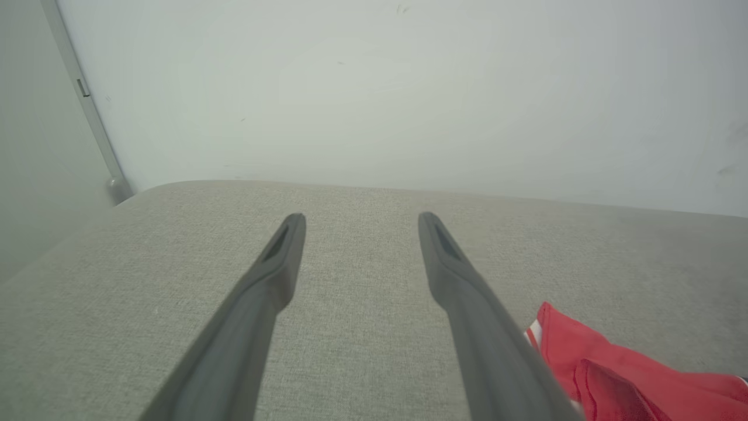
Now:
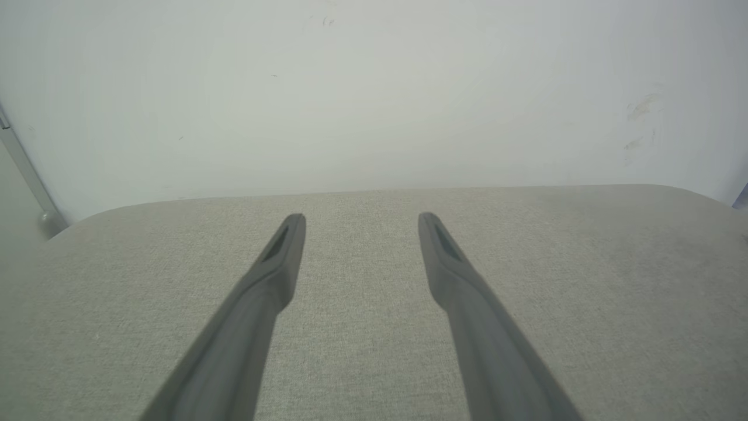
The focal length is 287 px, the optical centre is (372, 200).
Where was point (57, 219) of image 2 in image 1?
[124, 186]
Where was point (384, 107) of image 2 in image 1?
[449, 104]
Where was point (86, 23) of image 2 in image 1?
[167, 0]
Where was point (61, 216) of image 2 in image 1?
[128, 183]
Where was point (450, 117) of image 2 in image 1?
[520, 120]
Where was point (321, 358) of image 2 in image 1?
[383, 372]
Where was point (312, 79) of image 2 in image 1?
[379, 69]
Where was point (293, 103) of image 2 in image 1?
[355, 93]
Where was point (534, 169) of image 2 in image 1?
[608, 186]
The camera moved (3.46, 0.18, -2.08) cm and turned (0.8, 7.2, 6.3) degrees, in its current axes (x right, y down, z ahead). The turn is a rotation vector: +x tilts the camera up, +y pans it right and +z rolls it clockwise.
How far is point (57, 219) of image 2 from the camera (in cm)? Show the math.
Same point in image 1: (124, 186)
Lens distortion: too large to triangulate
Depth by eye ≈ 65.6 cm
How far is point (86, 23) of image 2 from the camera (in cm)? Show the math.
Same point in image 1: (167, 0)
Lens distortion: too large to triangulate
Depth by eye ≈ 47.9 cm
